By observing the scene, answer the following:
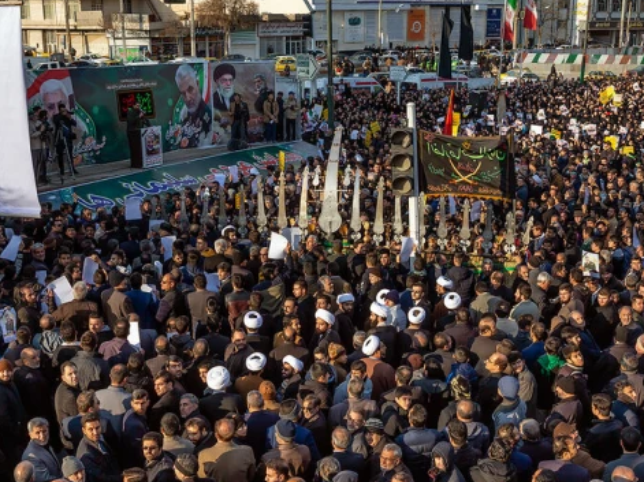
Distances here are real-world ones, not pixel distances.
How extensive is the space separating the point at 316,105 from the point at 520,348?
20.5m

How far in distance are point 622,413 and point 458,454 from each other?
1564 mm

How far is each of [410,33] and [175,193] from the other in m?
59.8

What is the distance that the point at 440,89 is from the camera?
29813 mm

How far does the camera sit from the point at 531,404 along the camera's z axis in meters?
6.73

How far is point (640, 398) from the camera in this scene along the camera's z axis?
6.59 meters

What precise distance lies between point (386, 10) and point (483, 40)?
12.5 meters

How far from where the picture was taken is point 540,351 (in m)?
7.68

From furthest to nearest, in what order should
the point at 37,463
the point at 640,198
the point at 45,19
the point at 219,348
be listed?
1. the point at 45,19
2. the point at 640,198
3. the point at 219,348
4. the point at 37,463

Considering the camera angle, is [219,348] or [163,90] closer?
[219,348]

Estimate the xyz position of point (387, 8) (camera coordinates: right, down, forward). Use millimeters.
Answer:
(5708, -20187, 71703)

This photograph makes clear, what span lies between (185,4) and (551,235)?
59.8 m

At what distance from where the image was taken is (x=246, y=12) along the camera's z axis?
65.1 metres

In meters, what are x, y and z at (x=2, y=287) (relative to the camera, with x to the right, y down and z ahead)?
(-3.86, 0.56, 9.97)

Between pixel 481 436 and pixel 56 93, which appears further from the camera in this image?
pixel 56 93

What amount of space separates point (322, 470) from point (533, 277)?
5127 mm

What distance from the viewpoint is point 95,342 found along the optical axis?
287 inches

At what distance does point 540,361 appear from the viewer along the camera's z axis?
7.55 metres

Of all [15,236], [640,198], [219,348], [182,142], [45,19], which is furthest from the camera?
[45,19]

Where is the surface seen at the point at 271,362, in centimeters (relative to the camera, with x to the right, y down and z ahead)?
(-46, 111, 755)

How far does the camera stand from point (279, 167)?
18.9m

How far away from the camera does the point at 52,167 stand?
1832cm

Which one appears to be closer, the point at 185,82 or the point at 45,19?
the point at 185,82
